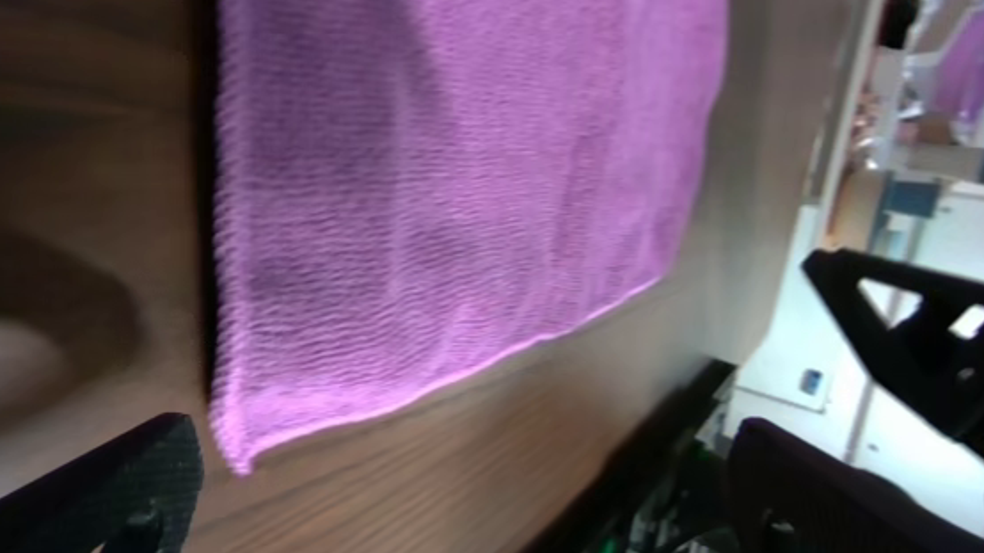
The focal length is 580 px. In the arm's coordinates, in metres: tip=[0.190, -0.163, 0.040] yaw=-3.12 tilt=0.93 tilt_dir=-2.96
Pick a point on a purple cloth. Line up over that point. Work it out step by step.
Purple cloth: pixel (471, 61)
Where the gripper would land: (294, 364)
Gap right in the picture ≈ 0.071 m
Gap up in the picture ≈ 0.058 m
Picture right, in the arm's axes = (cos(yaw), sin(yaw)) = (cos(-3.12), sin(-3.12)) = (-1.000, -0.022)
Picture up, in the arm's axes = (-sin(yaw), cos(yaw)) = (0.022, -1.000)
Move = gap right * picture right + gap up * picture up = 0.071 * (-1.000, -0.022) + 0.058 * (0.022, -1.000) = (-0.070, -0.060) m
New position = tip + move = (0.190, -0.163) + (-0.070, -0.060) = (0.120, -0.223) m
Length of the move = sqrt((-0.070)^2 + (-0.060)^2) = 0.092 m
Lined up before moving (within 0.02 m)? 0.092 >= 0.02, so no
